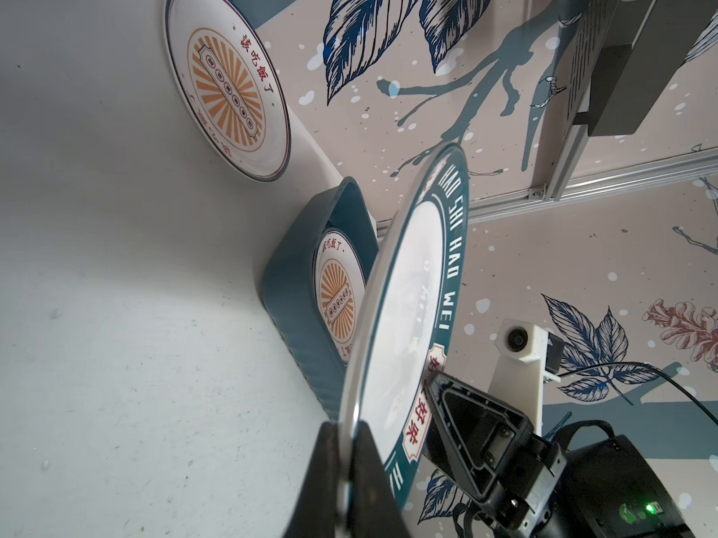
**Which of the two, the point at x=358, y=511 or the point at x=176, y=315, is further from the camera?**
The point at x=176, y=315

**Which of the two, the point at x=682, y=492 or the point at x=270, y=314, is further from the camera?**
The point at x=682, y=492

**Which of the two, the point at x=678, y=451 or the point at x=464, y=85, is further from the camera?**
The point at x=678, y=451

**Work out how far the point at x=606, y=375 is from the camera's viewpoint.**
About 61.5 cm

**Please estimate how far the point at x=606, y=375 lies from the point at x=464, y=85.**
About 57.1 cm

